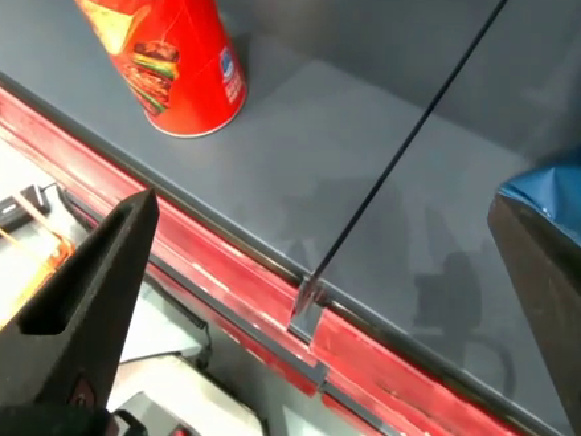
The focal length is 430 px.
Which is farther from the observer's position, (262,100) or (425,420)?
(262,100)

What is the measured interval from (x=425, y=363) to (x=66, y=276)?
0.171 meters

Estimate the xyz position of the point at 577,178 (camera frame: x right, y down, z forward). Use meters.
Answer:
(0.136, -0.019, 0.203)

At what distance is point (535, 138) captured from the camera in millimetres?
241

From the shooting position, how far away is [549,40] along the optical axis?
0.267m

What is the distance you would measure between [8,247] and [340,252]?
1261mm

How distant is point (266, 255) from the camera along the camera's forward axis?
241 millimetres

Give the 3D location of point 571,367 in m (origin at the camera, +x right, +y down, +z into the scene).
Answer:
(0.055, 0.029, 0.084)

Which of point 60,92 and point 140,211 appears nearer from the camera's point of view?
point 140,211

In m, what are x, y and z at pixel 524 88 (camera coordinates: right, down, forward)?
(0.140, -0.077, 0.256)

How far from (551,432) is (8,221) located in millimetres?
1342

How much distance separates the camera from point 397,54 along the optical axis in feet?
0.909

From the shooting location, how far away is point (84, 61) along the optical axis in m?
0.315

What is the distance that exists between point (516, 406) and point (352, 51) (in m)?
0.221

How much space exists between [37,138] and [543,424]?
1.153 ft

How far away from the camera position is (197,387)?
84.9cm

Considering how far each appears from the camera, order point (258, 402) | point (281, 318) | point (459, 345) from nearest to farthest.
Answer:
1. point (459, 345)
2. point (281, 318)
3. point (258, 402)

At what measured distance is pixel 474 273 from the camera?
0.703ft

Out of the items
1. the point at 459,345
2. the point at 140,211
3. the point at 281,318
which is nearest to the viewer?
the point at 140,211

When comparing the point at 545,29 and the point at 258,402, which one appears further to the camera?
the point at 258,402

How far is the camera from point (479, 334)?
20.2 cm

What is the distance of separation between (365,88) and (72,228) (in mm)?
1119

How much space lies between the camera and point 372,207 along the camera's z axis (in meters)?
0.238
